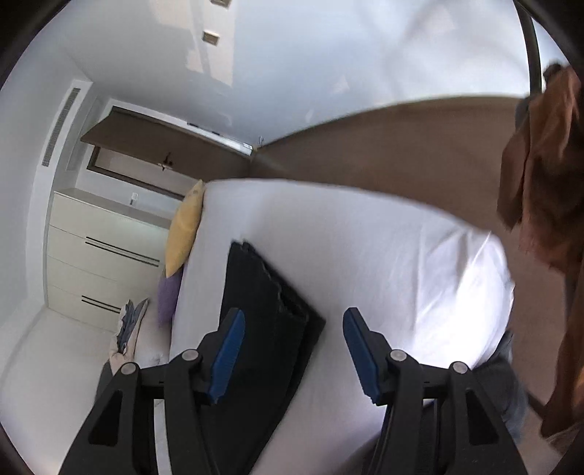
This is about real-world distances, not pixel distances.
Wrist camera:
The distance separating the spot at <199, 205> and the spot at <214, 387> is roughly 0.997 m.
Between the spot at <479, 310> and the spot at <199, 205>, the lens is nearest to the spot at <479, 310>.
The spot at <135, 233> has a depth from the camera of 1.981 m.
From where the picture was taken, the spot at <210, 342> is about 0.088 m away.
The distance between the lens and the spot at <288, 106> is 1.301 m.
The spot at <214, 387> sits 0.068 m from the camera.
